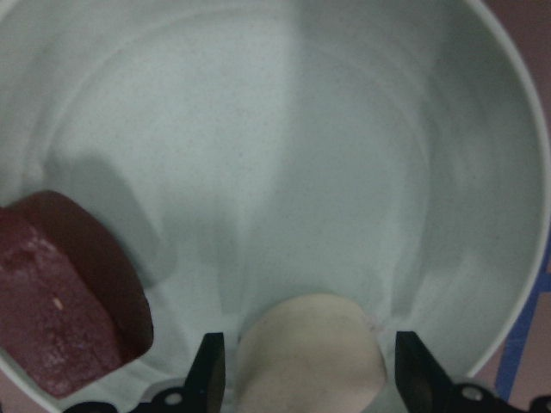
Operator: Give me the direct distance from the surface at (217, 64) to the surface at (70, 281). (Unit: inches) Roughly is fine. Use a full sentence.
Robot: As the crow flies, the surface at (217, 64) to the surface at (70, 281) is 3 in.
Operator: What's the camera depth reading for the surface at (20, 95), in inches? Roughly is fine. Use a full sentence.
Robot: From the lens, the surface at (20, 95) is about 5 in away.
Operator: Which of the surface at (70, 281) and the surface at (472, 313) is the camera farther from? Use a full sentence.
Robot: Comparing the surface at (472, 313) and the surface at (70, 281), the more distant object is the surface at (472, 313).
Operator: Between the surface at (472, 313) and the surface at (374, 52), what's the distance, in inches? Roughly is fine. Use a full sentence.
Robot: From the surface at (472, 313) to the surface at (374, 52) it is 4 in.
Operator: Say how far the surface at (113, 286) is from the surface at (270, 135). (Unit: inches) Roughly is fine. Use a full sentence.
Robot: As the crow flies, the surface at (113, 286) to the surface at (270, 135) is 3 in.
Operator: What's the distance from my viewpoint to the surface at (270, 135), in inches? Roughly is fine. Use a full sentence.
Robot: The distance from the camera to the surface at (270, 135) is 6 in.
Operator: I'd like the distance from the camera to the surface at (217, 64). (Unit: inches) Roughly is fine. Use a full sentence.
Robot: In camera coordinates, the surface at (217, 64) has a depth of 5 in.
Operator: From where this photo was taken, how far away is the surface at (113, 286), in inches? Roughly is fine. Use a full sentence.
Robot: Along the camera's viewing axis, the surface at (113, 286) is 5 in out.
